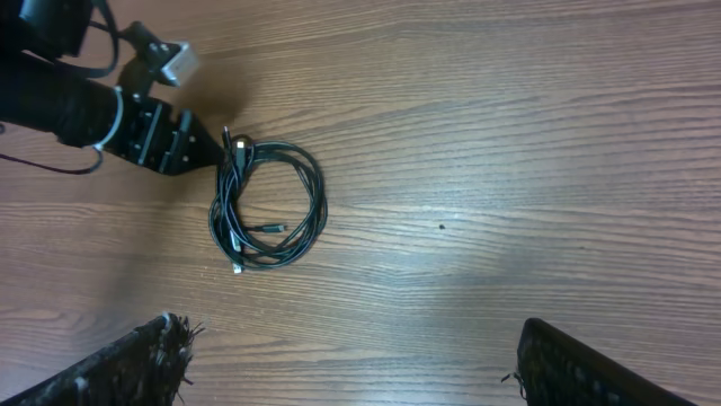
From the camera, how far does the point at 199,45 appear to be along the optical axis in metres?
0.516

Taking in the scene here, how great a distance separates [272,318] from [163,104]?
269 millimetres

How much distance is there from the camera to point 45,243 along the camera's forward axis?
0.556m

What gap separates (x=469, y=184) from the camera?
0.401 metres

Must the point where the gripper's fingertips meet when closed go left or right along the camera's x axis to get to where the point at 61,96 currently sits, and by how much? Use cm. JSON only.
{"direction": "left", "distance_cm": 23.2}

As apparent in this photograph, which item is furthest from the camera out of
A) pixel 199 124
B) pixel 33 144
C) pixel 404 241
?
pixel 33 144

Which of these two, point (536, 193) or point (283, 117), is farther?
point (283, 117)

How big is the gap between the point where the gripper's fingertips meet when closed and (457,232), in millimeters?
324

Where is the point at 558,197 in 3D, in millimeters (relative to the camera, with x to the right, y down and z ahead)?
(208, -3, 377)

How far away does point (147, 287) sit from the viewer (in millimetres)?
499

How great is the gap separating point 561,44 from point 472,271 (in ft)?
0.860

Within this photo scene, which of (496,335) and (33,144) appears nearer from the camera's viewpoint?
(496,335)

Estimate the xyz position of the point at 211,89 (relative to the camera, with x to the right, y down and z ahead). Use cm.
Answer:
(-20.2, -15.4, 50.3)

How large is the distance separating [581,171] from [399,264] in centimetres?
21.3

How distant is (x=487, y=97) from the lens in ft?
1.329

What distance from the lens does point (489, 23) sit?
1.354 ft

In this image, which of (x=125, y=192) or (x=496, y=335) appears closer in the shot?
(x=496, y=335)

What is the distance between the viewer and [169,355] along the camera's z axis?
83 millimetres

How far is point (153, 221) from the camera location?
0.506 m

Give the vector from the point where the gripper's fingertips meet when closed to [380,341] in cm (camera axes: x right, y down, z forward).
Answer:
(2.6, 12.2, 31.5)

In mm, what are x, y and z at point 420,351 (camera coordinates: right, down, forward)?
(69, 164, 398)

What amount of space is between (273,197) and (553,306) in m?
0.338

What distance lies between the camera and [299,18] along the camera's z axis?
47.8cm

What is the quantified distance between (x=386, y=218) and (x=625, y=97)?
0.905 ft

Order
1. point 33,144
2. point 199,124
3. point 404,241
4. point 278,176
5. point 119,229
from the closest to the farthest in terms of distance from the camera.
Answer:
point 199,124 → point 404,241 → point 278,176 → point 119,229 → point 33,144

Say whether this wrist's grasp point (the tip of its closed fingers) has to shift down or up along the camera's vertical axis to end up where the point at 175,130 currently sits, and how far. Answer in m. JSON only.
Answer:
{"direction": "up", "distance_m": 0.103}

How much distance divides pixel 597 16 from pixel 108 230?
26.59 inches
